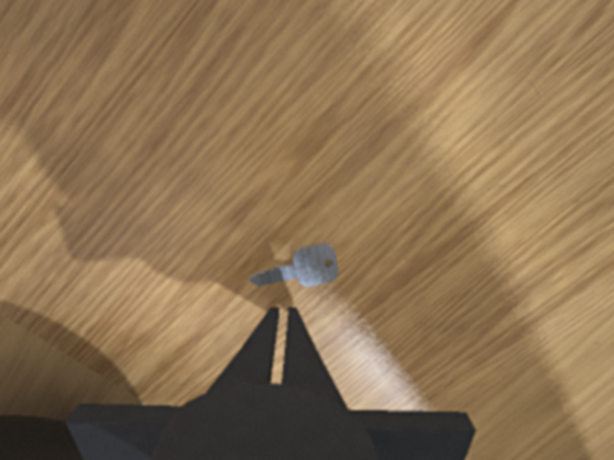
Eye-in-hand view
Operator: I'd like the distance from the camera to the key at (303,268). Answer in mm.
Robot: about 128mm
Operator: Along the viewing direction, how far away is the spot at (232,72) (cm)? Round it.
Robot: about 11cm
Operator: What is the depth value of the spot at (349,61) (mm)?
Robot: about 108mm
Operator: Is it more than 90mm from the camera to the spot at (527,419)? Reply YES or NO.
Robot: YES
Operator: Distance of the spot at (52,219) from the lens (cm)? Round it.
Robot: about 11cm
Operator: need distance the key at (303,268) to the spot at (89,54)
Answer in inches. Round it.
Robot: about 5in
